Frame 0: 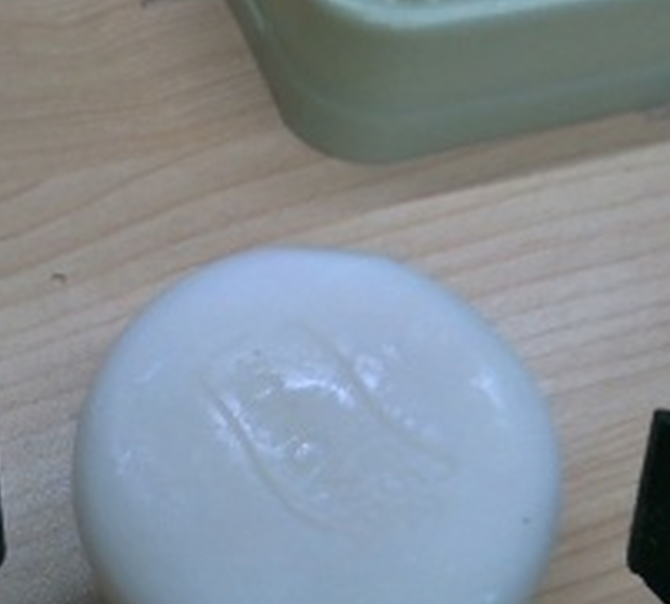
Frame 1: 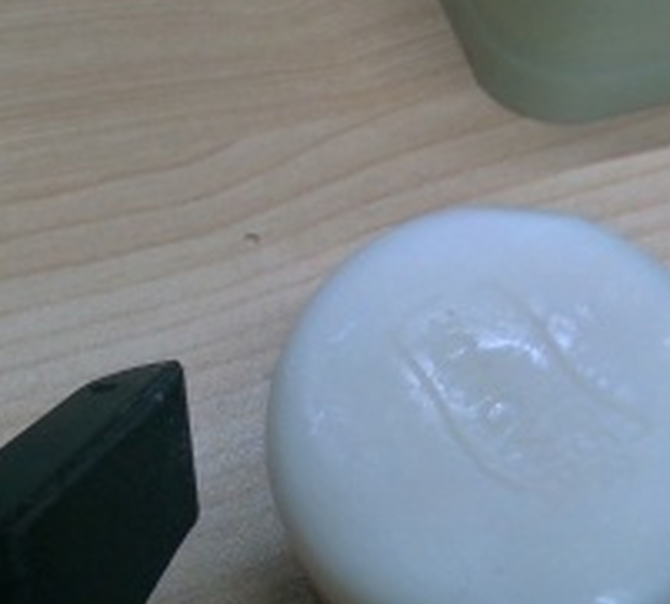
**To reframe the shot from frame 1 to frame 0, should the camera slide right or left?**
right

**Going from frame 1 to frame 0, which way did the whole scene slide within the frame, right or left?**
left

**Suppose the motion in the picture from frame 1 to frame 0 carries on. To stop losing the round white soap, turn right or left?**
left

